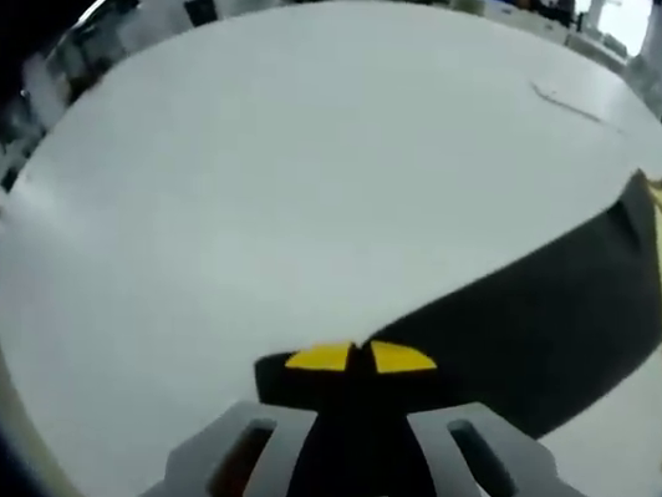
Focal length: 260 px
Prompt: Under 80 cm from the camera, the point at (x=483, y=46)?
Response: yes

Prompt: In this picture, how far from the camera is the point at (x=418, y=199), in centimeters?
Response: 16.6 cm

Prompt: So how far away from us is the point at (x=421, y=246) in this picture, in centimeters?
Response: 15.0 cm

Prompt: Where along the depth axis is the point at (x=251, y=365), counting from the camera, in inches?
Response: 5.0 in

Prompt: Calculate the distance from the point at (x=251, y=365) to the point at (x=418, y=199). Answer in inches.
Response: 5.6 in

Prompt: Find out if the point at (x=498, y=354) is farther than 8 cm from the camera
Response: yes

